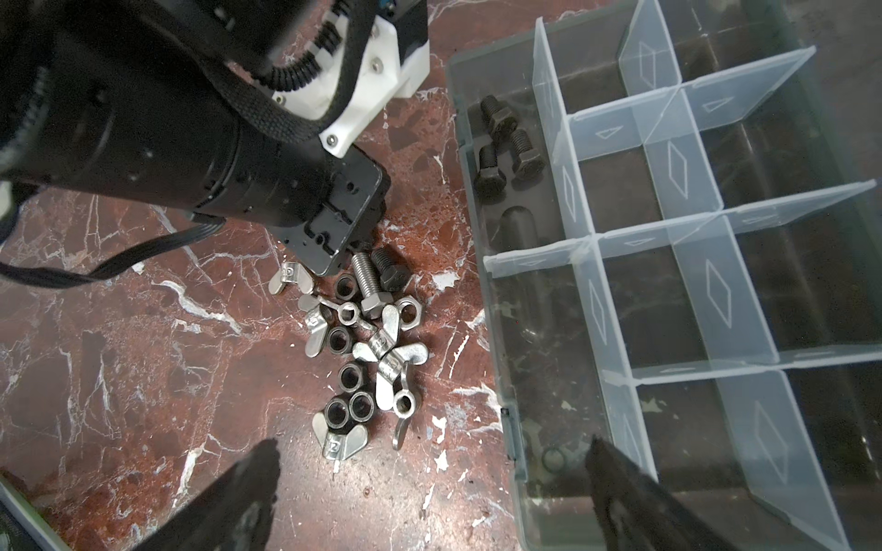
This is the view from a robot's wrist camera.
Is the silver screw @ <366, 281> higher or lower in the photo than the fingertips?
higher
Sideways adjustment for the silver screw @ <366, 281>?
left: 0.047 m
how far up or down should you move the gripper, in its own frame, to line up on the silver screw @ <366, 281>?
down: 0.026 m
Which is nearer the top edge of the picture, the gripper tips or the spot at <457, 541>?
the gripper tips
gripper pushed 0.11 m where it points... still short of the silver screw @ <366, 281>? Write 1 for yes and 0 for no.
1
